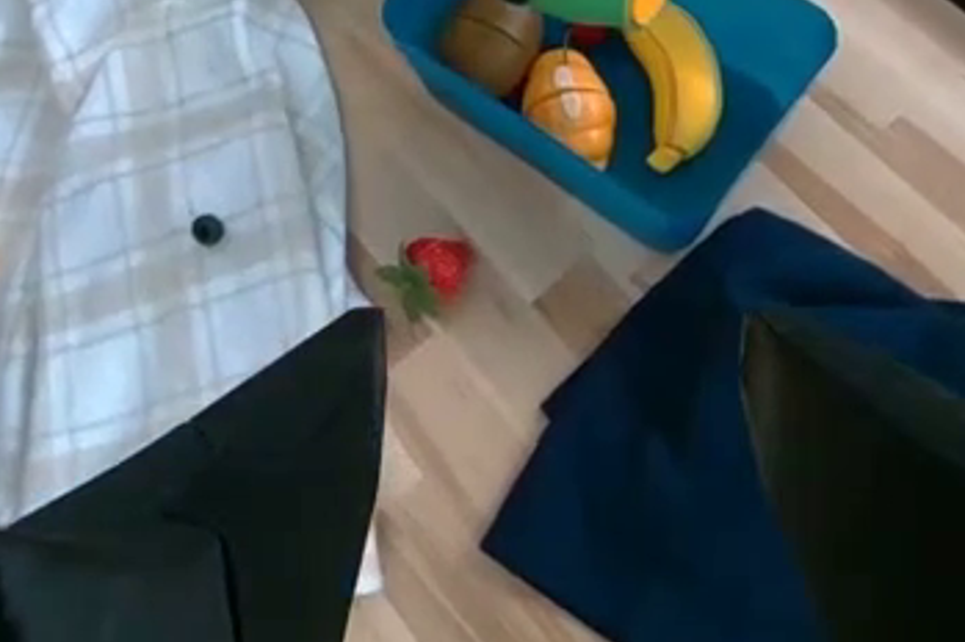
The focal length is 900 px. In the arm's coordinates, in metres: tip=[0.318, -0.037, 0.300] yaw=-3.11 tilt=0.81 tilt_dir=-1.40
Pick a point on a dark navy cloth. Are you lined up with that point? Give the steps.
Dark navy cloth: at (634, 532)
Going straight down, the gripper lands at: (619, 534)
Offset right in the picture ~ 0.007 m
Offset up in the picture ~ 0.001 m
Picture right, in the arm's axes = (cos(yaw), sin(yaw)) = (cos(-3.11), sin(-3.11)) = (-1.000, -0.032)
Picture up, in the arm's axes = (-sin(yaw), cos(yaw)) = (0.032, -1.000)
Move = offset right * picture right + offset up * picture up = 0.007 * (-1.000, -0.032) + 0.001 * (0.032, -1.000) = (-0.007, -0.001) m
Goal = tip + move = (0.318, -0.037) + (-0.007, -0.001) = (0.311, -0.038) m
Distance to move = sqrt((-0.007)**2 + (-0.001)**2) = 0.007 m
Lined up (within 0.02 m)? 0.007 < 0.02, so yes
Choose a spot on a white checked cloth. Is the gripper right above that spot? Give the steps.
White checked cloth: at (125, 103)
Going straight down, the gripper lands at: (619, 534)
Offset right in the picture ~ -0.245 m
Offset up in the picture ~ 0.213 m
Picture right, in the arm's axes = (cos(yaw), sin(yaw)) = (cos(-3.11), sin(-3.11)) = (-1.000, -0.032)
Picture up, in the arm's axes = (-sin(yaw), cos(yaw)) = (0.032, -1.000)
Move = offset right * picture right + offset up * picture up = -0.245 * (-1.000, -0.032) + 0.213 * (0.032, -1.000) = (0.252, -0.205) m
Goal = tip + move = (0.318, -0.037) + (0.252, -0.205) = (0.570, -0.242) m
Distance to move = sqrt(0.252**2 + (-0.205)**2) = 0.325 m
Lined up (within 0.02 m)? 0.325 >= 0.02, so no
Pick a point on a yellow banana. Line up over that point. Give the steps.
Yellow banana: at (673, 48)
Going straight down, the gripper lands at: (619, 534)
Offset right in the picture ~ 0.040 m
Offset up in the picture ~ 0.222 m
Picture right, in the arm's axes = (cos(yaw), sin(yaw)) = (cos(-3.11), sin(-3.11)) = (-1.000, -0.032)
Picture up, in the arm's axes = (-sin(yaw), cos(yaw)) = (0.032, -1.000)
Move = offset right * picture right + offset up * picture up = 0.040 * (-1.000, -0.032) + 0.222 * (0.032, -1.000) = (-0.033, -0.223) m
Goal = tip + move = (0.318, -0.037) + (-0.033, -0.223) = (0.285, -0.260) m
Distance to move = sqrt((-0.033)**2 + (-0.223)**2) = 0.225 m
Lined up already (within 0.02 m)? 0.225 >= 0.02, so no
